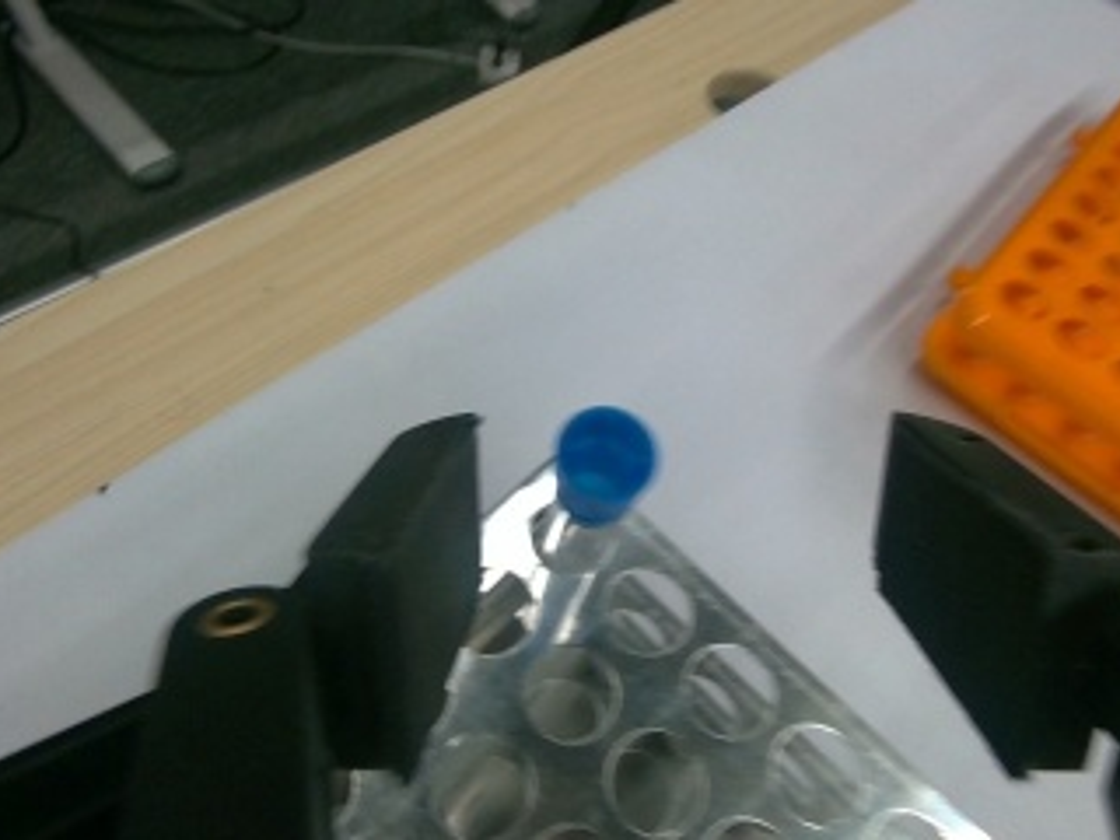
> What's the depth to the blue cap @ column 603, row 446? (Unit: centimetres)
about 12.2 cm
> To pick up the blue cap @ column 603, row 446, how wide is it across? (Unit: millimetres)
about 15 mm
